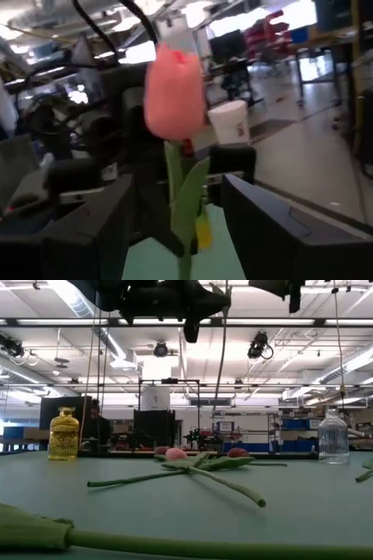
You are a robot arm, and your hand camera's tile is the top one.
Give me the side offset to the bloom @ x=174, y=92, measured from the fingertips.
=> Left by 3 mm
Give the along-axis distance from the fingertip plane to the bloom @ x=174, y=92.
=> 12 mm
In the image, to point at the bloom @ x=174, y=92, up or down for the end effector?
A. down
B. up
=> B
